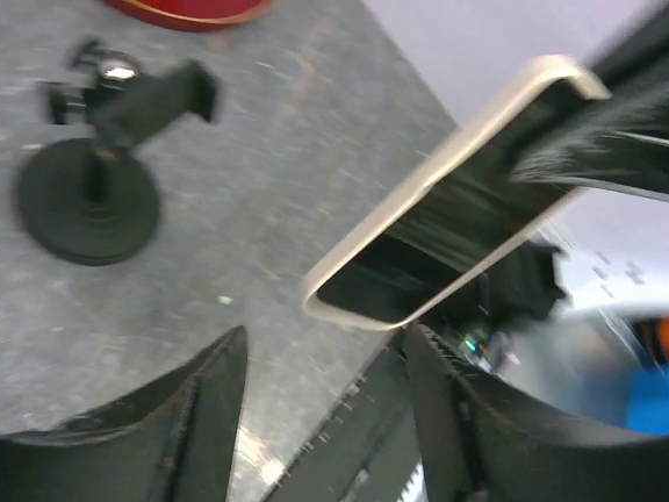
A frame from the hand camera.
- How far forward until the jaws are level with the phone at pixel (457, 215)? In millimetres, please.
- 61 millimetres
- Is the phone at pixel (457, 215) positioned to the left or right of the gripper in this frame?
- Right
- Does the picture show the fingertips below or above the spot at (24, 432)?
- Above
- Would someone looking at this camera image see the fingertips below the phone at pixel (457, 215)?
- Yes
